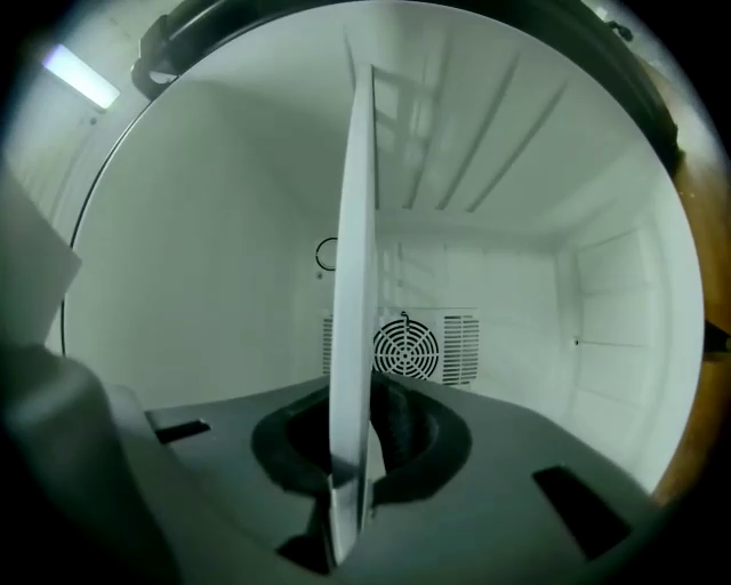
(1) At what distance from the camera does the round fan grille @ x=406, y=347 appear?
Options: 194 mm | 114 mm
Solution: 194 mm
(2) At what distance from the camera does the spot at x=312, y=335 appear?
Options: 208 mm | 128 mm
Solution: 208 mm
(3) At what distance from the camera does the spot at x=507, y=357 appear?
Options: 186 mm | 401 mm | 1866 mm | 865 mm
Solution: 186 mm
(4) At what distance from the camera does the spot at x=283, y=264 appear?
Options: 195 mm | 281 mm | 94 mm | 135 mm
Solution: 195 mm
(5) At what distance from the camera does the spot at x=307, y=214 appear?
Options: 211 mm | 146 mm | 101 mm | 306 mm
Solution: 211 mm
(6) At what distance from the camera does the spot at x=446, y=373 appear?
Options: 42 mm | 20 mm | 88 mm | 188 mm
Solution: 188 mm
